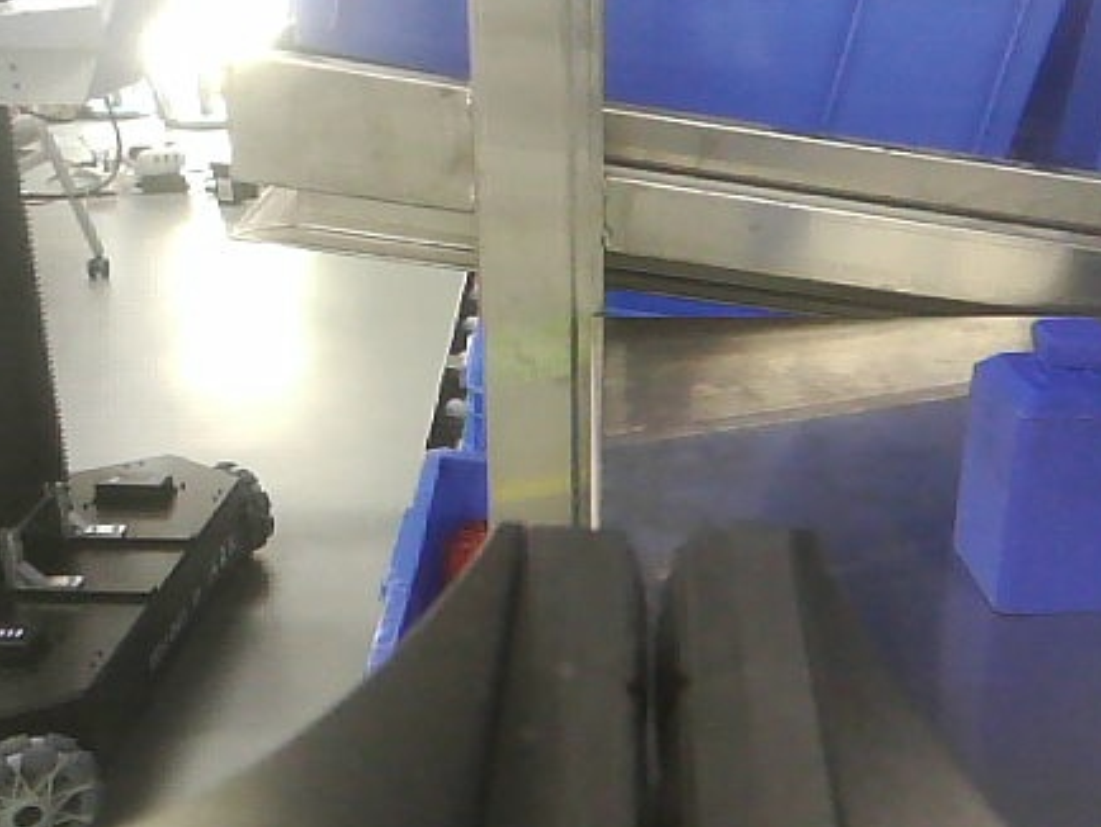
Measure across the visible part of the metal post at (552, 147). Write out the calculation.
Actual size ≈ 6.1 cm
Endpoints: (475, 147), (599, 147)
Size in the image = 599 - 475 = 124 px
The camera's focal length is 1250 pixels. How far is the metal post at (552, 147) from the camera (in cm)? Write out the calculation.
Distance from the camera = focal length * actual size / size in the image = 1250 * 6.1 / 124 = 61.5 cm
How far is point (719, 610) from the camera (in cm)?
9.6
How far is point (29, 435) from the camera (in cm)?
150.7
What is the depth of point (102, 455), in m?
2.264
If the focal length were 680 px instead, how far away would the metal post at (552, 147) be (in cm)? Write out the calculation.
Distance from the camera = focal length * actual size / size in the image = 680 * 6.1 / 124 = 33.5 cm
